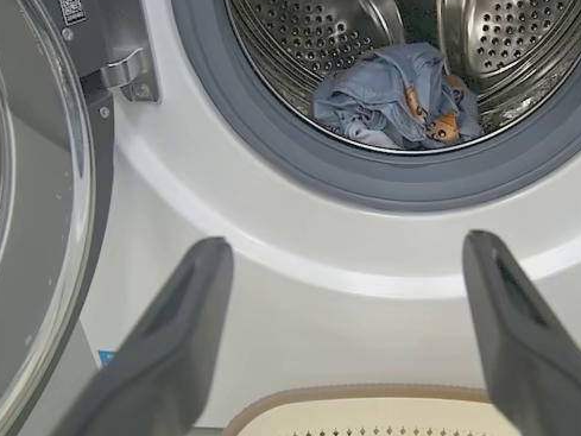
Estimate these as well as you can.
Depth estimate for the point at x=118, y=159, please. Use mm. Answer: Close to 430 mm.
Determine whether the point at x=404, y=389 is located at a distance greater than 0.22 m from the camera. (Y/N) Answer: Y.
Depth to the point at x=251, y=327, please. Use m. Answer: Its depth is about 0.515 m.
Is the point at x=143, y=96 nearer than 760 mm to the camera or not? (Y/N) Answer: Y.
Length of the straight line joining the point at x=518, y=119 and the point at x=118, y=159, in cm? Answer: roughly 30.4 cm
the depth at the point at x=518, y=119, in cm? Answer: Looks like 43.9 cm.
